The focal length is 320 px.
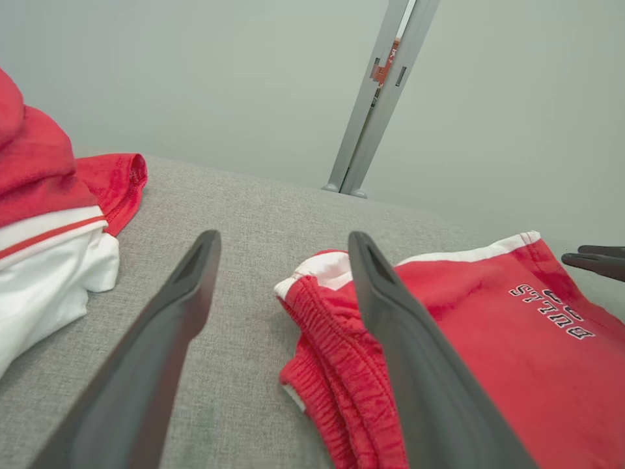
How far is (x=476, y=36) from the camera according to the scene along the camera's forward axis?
0.571 meters

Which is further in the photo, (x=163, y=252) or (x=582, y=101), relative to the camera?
(x=582, y=101)

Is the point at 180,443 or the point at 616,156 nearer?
the point at 180,443

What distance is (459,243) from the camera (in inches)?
14.30

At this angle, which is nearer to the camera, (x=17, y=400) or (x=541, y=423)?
(x=17, y=400)

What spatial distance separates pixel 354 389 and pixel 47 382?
14.7 cm

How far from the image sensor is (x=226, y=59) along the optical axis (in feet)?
1.804

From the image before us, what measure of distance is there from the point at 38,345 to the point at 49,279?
0.036 m

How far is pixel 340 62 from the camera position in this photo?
0.573 m

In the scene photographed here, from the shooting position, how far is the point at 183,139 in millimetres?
628

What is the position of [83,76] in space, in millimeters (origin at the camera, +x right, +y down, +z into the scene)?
(-434, -302, 537)

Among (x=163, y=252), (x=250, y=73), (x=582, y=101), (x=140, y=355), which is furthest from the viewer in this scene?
(x=582, y=101)

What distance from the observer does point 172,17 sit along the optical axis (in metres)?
0.502

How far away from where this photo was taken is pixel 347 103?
61.8cm

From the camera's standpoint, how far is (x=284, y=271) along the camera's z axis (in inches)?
9.50

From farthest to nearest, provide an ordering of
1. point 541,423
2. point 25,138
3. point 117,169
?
point 117,169
point 541,423
point 25,138

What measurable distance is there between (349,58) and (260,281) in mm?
503

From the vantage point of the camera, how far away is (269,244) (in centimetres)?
26.3

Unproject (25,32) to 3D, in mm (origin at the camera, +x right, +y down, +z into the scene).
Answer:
(-518, -366, 484)

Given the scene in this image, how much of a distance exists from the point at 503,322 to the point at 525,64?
58.1 centimetres

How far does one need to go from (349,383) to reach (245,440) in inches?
2.23

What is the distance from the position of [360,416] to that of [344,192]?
0.619 m

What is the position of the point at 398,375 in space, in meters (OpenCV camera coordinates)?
(0.019, 0.031, 0.074)
